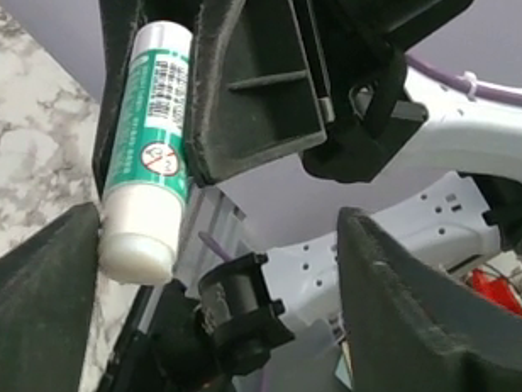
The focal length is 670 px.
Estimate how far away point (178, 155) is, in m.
0.16
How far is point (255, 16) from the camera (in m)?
0.22
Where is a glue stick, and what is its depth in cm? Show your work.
Position in the image: (146, 189)
Edges: (114, 150), (181, 155)
Size in the image = √((181 − 114)² + (155 − 150)²) = 67 px
Real size ≈ 1.6 cm
Distance = focal length × real size ÷ size in the image = 670 × 1.6 ÷ 67 = 16.0 cm
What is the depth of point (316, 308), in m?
0.56
